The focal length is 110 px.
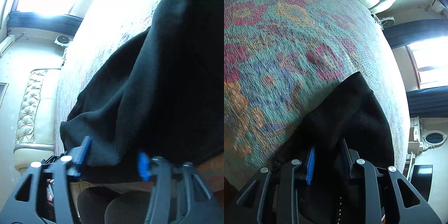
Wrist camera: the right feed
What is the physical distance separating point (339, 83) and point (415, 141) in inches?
97.22

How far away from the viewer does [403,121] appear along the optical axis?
0.68 metres

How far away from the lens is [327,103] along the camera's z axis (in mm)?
126

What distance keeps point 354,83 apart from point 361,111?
0.04m

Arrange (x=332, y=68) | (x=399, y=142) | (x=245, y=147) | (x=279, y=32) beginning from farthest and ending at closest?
(x=399, y=142), (x=332, y=68), (x=279, y=32), (x=245, y=147)

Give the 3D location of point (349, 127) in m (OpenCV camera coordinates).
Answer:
(0.018, 0.020, 0.135)

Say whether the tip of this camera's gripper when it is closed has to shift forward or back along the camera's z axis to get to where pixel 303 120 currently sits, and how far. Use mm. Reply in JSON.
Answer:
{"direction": "back", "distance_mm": 23}

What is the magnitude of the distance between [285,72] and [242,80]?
4.7cm

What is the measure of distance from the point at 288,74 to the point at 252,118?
0.06 meters

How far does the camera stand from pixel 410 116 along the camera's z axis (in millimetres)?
2543

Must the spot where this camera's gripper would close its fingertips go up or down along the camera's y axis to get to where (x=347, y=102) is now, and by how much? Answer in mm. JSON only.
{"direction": "up", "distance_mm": 52}

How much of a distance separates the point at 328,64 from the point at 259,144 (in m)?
0.14

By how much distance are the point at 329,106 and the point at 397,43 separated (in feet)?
9.39

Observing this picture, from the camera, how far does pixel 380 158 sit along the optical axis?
153mm

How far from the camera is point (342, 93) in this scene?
0.14m

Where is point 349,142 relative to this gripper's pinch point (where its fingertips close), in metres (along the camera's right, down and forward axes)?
(0.029, 0.002, 0.007)

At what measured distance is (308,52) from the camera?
12.2 centimetres

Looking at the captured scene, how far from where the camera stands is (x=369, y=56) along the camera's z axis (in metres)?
0.30

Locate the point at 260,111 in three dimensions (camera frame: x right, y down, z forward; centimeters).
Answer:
(-6.4, -0.1, 7.5)

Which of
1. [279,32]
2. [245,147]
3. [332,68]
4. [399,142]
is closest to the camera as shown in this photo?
[245,147]

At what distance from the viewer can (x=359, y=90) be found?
0.495 ft

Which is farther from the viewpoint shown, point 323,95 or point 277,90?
point 323,95

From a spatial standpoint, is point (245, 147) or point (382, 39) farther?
point (382, 39)

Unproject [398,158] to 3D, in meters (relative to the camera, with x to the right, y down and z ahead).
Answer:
(0.383, 0.272, 0.511)

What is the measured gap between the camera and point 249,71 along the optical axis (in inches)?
2.56

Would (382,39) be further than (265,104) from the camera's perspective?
Yes

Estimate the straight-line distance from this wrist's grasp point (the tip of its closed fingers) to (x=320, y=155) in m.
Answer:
0.02
